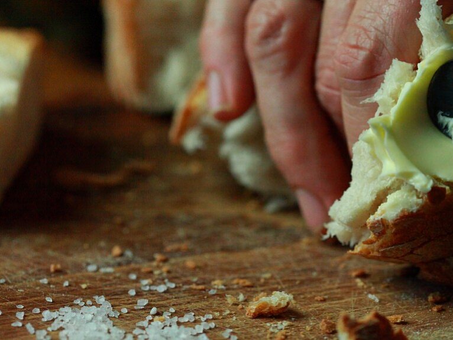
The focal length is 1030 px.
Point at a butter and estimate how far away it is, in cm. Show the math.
Position in the image: (418, 132)
Endpoints: (417, 189), (443, 23)
Apparent span = √((443 − 417)² + (189 − 23)²) = 168 px
Physical span ≈ 4.0 cm
Depth = focal length × physical span / apparent span = 1030 × 4.0 / 168 = 24.5 cm
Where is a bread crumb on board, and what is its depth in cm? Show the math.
Position in the image: (269, 305)
Endpoints: (245, 313), (292, 298)
Apparent span = √((292 − 245)² + (313 − 298)²) = 49 px
Physical span ≈ 1.2 cm
Depth = focal length × physical span / apparent span = 1030 × 1.2 / 49 = 25.2 cm
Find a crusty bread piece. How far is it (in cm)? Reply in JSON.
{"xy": [397, 199], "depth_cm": 24.7}
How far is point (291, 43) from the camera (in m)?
0.305
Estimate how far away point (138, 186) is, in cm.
35.6
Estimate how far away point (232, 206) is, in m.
0.344
